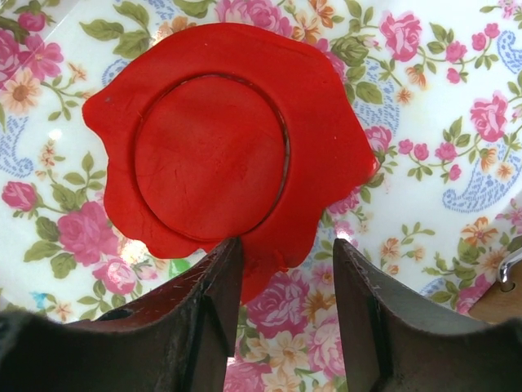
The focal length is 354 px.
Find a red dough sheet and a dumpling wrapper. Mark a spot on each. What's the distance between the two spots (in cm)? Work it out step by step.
Red dough sheet: at (321, 139), depth ≈ 14.7 cm
Dumpling wrapper: at (211, 158), depth ≈ 14.2 cm
Offset across the image ≈ 4.5 cm
Depth offset = 14.7 − 14.2 = 0.5 cm
Total distance = √(offset across the image² + depth offset²) = √(4.5² + 0.5²) = 4.5 cm
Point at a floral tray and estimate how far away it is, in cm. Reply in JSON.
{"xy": [472, 98], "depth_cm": 15.3}
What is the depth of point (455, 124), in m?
0.15
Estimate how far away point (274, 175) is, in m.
0.15
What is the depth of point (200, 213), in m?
0.14
